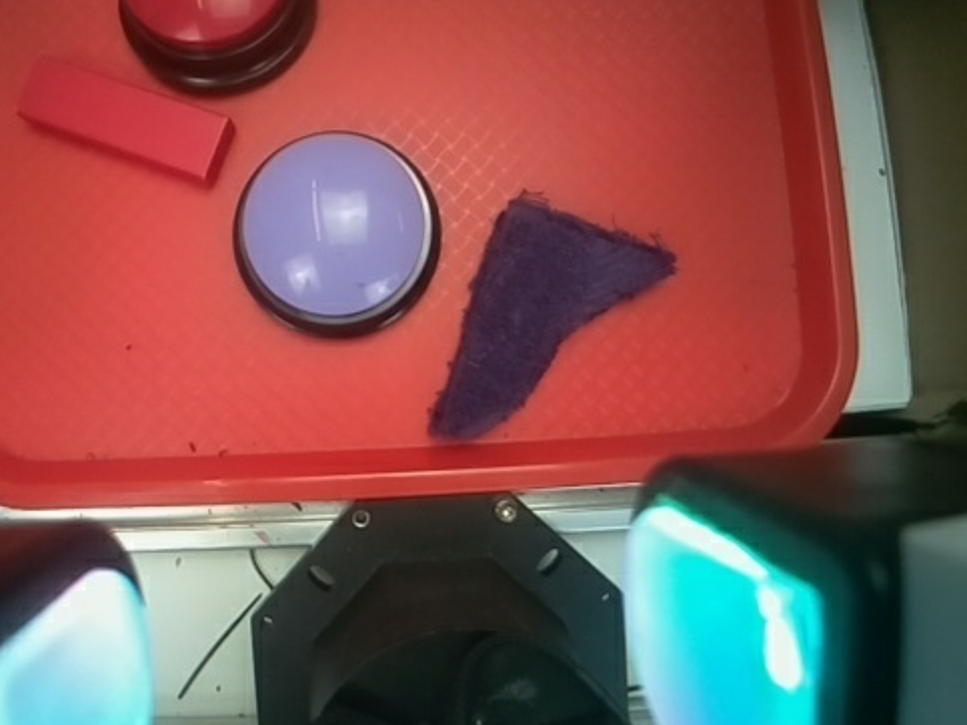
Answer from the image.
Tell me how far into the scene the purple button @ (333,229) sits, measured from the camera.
approximately 25.4 cm

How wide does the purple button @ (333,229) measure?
approximately 7.7 cm

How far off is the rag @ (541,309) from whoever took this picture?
approximately 27.6 cm

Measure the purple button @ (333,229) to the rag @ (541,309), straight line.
approximately 9.3 cm

